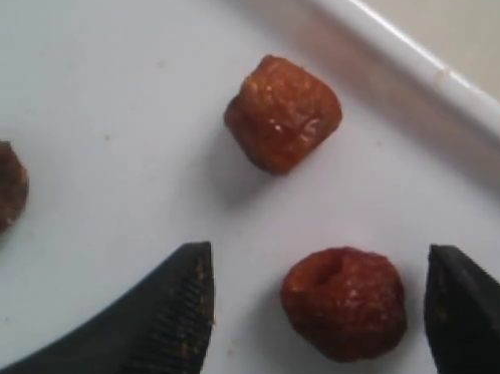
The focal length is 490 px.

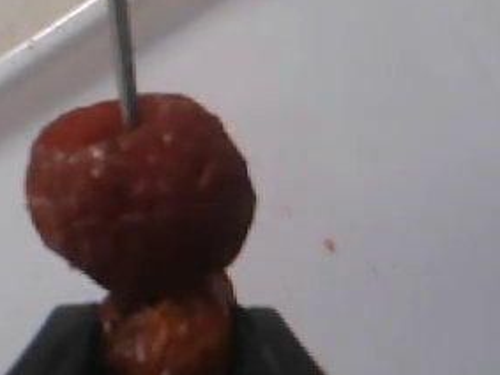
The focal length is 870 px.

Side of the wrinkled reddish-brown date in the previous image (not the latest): right.
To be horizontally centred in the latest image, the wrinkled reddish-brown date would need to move right.
